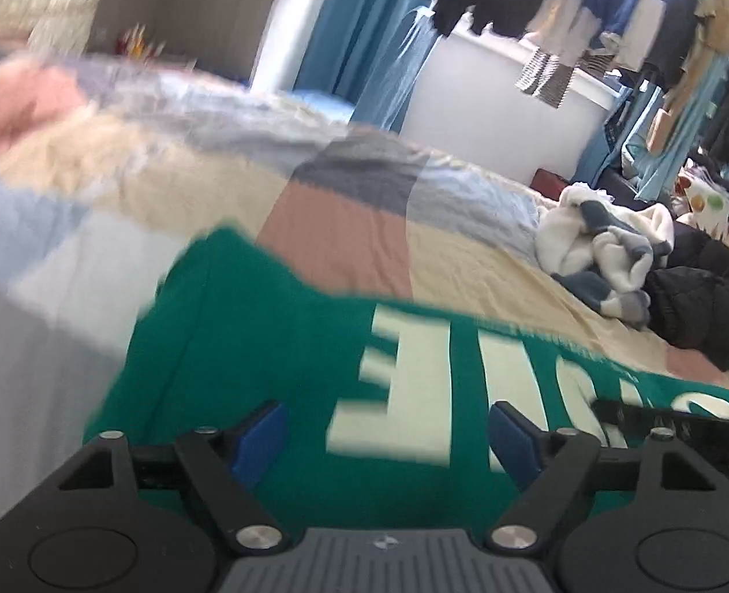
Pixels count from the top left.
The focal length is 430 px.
Which is closer to the camera if you compare pixel (419, 280) and pixel (649, 127)?
[1] pixel (419, 280)
[2] pixel (649, 127)
[1] pixel (419, 280)
I need the actual distance from pixel (637, 507) to pixel (358, 92), not the on-screen one.
[1] 102.1 centimetres
[2] 224.4 centimetres
[2] 224.4 centimetres
Depth check: is pixel (637, 507) in front of pixel (358, 92) from the camera's point of view?
[1] No
[2] Yes
[2] Yes
